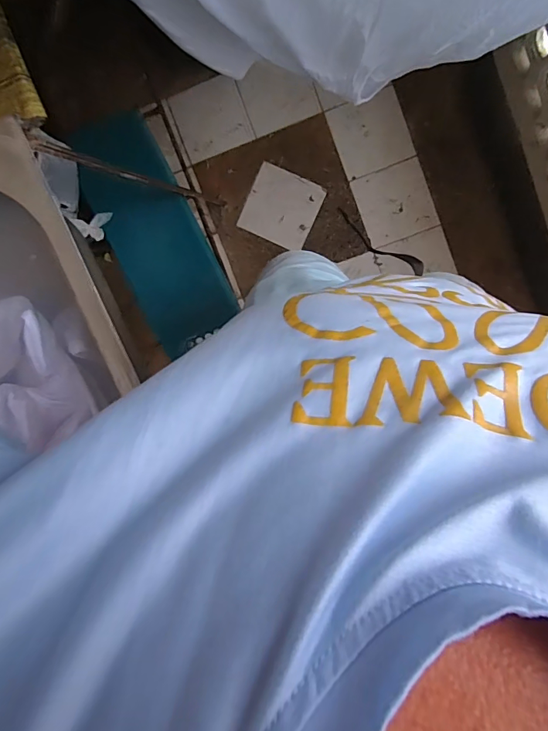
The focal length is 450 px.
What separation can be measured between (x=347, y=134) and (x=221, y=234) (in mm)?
451

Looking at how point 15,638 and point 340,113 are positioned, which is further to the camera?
point 340,113

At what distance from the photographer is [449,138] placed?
1.062m

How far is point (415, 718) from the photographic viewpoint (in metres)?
0.125

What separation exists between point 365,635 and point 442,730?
0.085 ft

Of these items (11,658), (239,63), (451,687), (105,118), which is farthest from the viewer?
(105,118)

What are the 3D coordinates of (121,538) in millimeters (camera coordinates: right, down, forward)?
(-51, 56, 168)

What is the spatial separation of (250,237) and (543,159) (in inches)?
30.39

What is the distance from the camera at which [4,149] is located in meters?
0.434

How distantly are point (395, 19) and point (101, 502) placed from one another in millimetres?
572

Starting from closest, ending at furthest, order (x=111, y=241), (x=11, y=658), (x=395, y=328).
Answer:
(x=11, y=658) → (x=395, y=328) → (x=111, y=241)

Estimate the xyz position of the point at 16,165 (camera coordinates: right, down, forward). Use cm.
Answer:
(-25.7, -20.6, 44.0)

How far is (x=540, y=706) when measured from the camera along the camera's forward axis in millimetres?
123

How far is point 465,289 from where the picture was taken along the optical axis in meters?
0.311

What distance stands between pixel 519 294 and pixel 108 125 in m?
1.296

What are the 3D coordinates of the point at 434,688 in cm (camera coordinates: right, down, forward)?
(4.2, 8.1, 12.7)

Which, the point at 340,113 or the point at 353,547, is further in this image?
the point at 340,113

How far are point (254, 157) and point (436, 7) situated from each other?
0.826 meters

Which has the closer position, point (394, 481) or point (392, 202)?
point (394, 481)

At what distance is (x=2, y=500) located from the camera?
0.166 m

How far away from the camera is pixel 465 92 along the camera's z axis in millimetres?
987

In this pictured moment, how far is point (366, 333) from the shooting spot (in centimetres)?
21.9

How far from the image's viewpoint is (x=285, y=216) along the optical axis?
1219 millimetres
